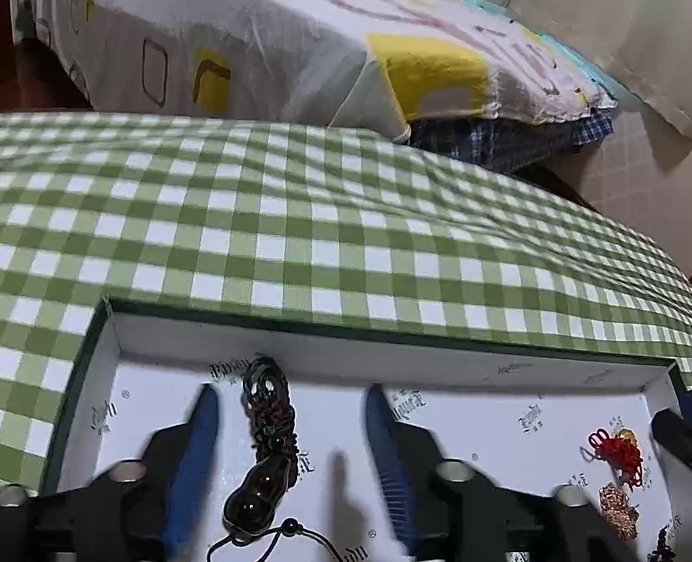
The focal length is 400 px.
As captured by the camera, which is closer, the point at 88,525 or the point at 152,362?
the point at 88,525

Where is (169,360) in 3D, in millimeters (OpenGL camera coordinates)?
(-71, -32, -150)

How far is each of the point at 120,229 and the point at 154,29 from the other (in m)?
0.511

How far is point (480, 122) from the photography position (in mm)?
495

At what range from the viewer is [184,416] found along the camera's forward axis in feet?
0.455

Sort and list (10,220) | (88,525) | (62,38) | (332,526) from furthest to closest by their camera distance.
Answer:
(62,38)
(10,220)
(332,526)
(88,525)

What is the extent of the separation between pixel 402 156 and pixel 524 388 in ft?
0.691

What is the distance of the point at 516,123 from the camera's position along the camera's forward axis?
63.3 cm

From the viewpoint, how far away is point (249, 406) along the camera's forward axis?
14.8 centimetres

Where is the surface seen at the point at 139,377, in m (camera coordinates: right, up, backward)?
(-0.081, -0.038, -0.142)

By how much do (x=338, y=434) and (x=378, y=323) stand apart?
0.211ft

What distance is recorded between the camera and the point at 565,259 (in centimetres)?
31.4

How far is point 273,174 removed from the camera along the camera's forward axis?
0.829 feet

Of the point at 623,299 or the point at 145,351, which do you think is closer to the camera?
the point at 145,351

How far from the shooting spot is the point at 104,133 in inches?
10.68

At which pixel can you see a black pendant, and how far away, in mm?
(265,468), 126 mm

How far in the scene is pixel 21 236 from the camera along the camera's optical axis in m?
0.163

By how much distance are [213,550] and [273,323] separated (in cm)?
8.6
